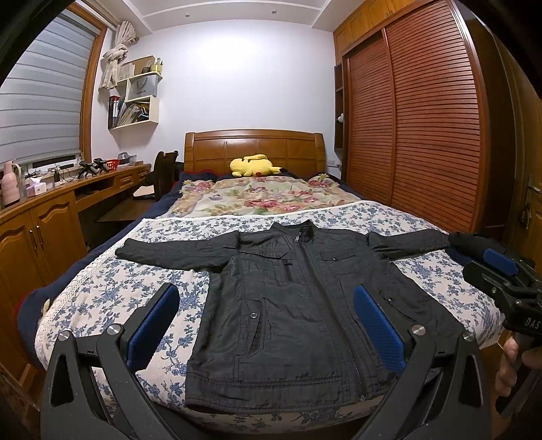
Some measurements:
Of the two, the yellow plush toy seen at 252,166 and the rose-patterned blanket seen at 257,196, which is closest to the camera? The rose-patterned blanket
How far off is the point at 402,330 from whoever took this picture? 2.5 inches
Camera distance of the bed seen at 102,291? 15.6 inches
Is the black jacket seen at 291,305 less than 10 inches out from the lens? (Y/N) N
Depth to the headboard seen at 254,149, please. 74.3 inches
